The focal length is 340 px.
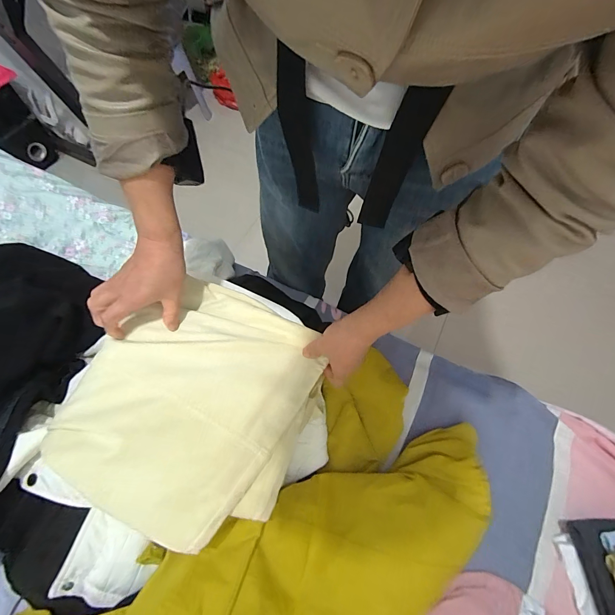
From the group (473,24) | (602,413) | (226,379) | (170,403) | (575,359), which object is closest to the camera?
(473,24)

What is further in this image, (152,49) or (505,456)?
(505,456)

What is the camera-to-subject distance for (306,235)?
1.918ft

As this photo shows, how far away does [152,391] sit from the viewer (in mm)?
366

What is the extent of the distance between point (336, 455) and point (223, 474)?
0.667ft

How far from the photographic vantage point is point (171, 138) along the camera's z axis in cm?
33.8

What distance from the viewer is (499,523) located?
0.503 metres

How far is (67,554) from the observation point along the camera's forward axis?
38.0 centimetres

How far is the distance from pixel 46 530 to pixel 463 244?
21.32 inches

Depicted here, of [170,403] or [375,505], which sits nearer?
[170,403]

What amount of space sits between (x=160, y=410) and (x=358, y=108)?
0.356m

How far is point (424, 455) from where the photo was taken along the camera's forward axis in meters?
0.505

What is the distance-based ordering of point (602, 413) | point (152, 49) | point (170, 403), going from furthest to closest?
1. point (602, 413)
2. point (170, 403)
3. point (152, 49)

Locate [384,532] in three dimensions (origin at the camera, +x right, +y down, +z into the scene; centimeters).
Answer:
(9.7, 28.3, 42.7)

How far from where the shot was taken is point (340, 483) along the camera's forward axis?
0.471 metres

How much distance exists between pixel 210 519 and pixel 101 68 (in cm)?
42.4

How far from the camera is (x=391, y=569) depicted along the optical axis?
1.334 feet

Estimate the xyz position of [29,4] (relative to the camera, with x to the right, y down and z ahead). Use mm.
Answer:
(-814, -886, 995)

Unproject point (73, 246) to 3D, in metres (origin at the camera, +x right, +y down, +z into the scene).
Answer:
(-0.455, -0.118, 0.661)

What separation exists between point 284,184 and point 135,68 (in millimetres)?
230

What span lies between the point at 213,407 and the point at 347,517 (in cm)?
23.5

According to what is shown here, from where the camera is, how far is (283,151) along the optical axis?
0.434m
